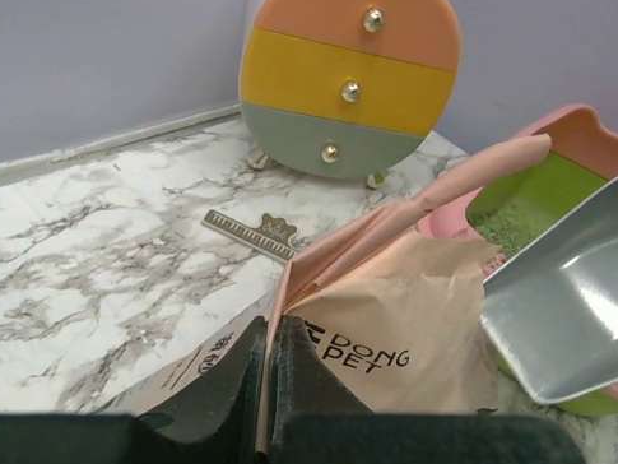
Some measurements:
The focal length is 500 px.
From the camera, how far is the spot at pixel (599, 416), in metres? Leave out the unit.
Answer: 0.474
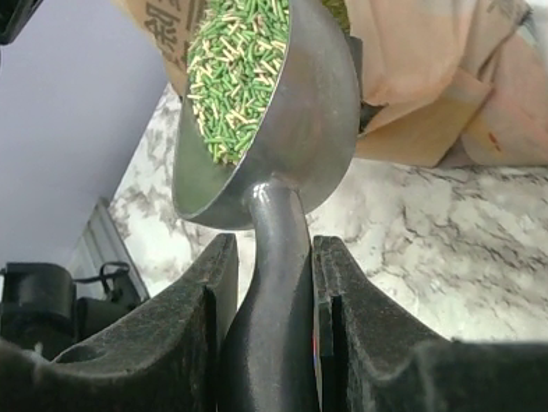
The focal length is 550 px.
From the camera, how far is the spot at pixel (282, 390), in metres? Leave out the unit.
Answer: 0.098
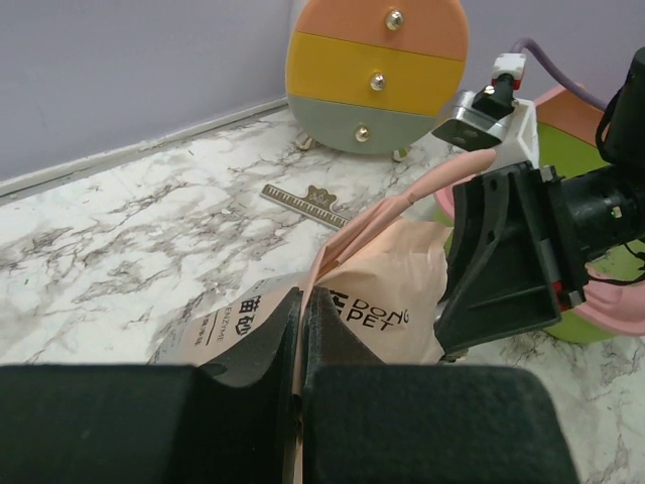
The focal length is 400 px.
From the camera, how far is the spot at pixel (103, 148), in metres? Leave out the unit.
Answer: 0.526
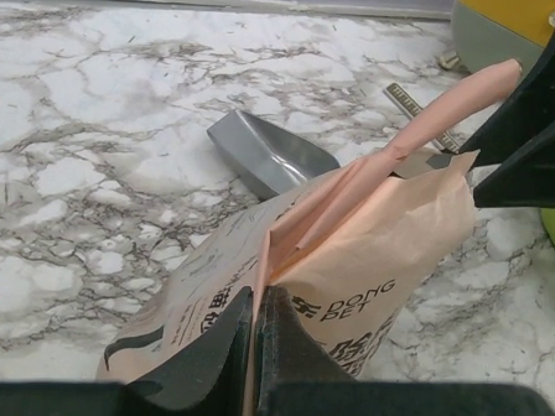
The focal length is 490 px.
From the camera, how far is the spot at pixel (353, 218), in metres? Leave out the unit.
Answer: 0.160
